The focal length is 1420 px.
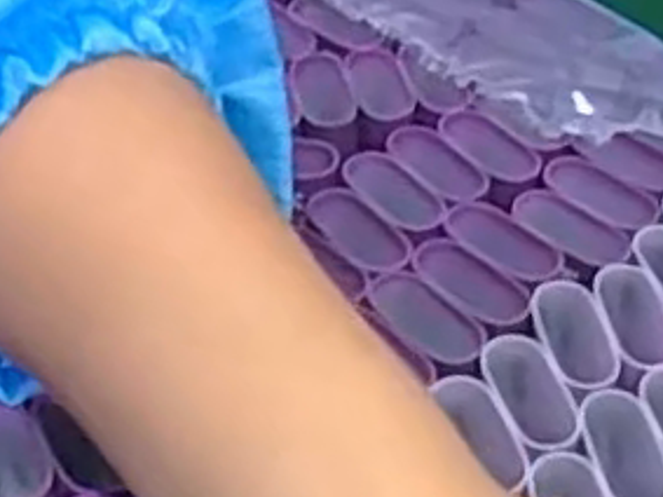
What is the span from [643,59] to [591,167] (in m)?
0.05

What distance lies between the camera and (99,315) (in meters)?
0.25

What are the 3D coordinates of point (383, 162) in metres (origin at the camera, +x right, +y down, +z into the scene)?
(0.014, -0.023, 0.380)

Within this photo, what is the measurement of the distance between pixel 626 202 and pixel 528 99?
4.3 centimetres

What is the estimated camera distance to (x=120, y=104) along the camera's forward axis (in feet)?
0.94

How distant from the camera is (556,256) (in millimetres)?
351

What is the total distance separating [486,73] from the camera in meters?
0.40

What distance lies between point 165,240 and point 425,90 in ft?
0.53

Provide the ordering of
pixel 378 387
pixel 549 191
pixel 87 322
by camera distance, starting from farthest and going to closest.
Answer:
pixel 549 191 → pixel 87 322 → pixel 378 387

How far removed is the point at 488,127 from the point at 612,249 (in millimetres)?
56

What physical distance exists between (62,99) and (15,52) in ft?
0.05

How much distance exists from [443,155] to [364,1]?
7.8 cm

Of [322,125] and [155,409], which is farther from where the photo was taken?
[322,125]

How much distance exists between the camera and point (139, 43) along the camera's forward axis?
300 mm

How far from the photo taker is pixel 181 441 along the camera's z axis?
0.22m

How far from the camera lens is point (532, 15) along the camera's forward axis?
1.390 feet

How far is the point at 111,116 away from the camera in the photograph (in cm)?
28.5

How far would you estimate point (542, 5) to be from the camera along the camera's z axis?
16.88 inches

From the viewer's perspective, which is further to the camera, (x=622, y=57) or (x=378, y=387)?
(x=622, y=57)

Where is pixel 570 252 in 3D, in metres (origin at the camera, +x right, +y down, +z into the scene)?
(0.060, 0.001, 0.353)

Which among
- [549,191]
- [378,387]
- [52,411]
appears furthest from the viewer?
[549,191]

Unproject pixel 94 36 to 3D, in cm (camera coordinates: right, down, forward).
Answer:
(-4.8, -4.3, 29.4)
